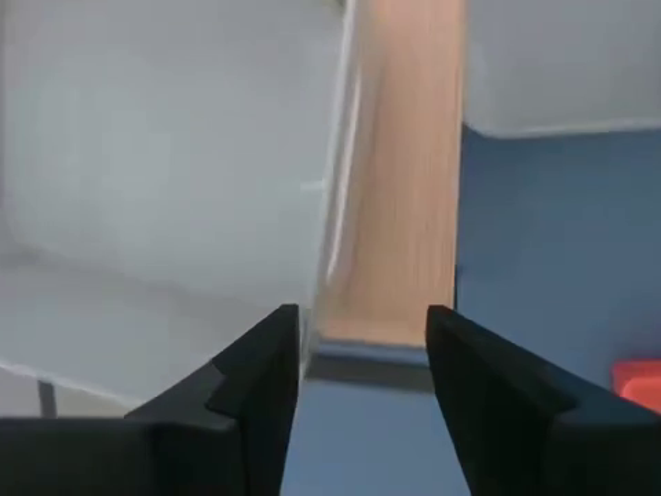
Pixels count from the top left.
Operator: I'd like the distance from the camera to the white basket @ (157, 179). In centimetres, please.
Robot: 20.5 cm
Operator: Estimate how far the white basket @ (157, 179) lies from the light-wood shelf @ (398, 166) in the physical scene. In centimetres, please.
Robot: 11.2 cm
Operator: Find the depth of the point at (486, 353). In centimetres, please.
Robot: 7.7 cm
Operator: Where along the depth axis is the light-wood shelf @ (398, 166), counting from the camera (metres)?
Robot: 0.168 m
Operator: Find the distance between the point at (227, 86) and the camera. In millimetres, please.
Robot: 191 mm
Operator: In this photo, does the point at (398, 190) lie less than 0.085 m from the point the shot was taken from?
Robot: Nope
